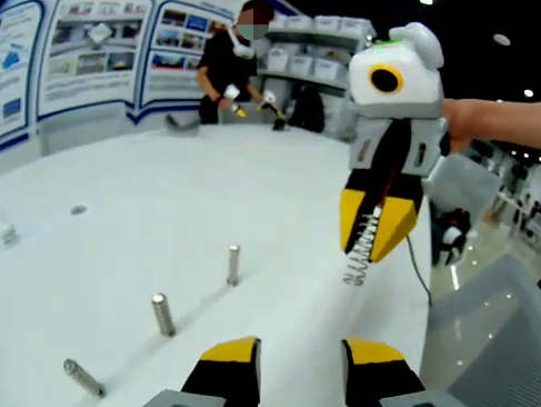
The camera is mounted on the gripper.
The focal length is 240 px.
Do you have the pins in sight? yes
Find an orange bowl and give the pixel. not in this picture
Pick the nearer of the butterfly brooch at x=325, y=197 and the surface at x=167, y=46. not in frame
